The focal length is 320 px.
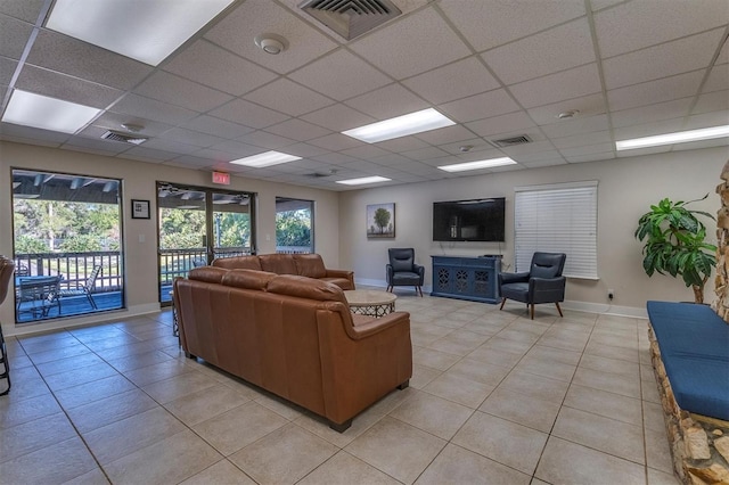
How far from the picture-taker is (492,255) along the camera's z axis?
6.14 m

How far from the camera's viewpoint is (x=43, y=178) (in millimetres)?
4508

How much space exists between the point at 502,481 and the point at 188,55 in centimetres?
316

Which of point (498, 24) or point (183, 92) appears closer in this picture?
point (498, 24)

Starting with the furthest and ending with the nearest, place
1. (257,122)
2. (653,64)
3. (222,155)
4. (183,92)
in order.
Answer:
(222,155)
(257,122)
(183,92)
(653,64)

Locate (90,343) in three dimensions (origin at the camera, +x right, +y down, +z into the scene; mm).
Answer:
(-3247, 1195, 3836)

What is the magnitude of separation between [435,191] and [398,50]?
5065mm

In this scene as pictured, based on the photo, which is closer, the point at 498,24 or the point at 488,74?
the point at 498,24

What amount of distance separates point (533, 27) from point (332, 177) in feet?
16.3

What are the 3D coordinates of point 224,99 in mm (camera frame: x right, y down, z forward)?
(-1246, -1276, 2889)

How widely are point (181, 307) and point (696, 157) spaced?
22.4ft

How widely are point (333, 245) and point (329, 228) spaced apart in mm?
475

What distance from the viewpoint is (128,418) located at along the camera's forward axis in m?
2.22

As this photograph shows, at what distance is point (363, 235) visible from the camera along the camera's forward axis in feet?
27.3

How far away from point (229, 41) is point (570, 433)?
3.27m

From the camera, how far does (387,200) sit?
7.82 m

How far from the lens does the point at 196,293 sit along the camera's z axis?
2990 millimetres

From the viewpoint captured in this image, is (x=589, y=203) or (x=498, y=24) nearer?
(x=498, y=24)

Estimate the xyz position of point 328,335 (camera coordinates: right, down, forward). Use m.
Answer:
(-0.22, 0.56, 1.96)

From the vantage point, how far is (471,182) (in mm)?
6504

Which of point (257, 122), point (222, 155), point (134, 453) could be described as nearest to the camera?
point (134, 453)

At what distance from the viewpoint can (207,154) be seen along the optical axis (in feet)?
15.7

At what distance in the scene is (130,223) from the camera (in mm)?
5137
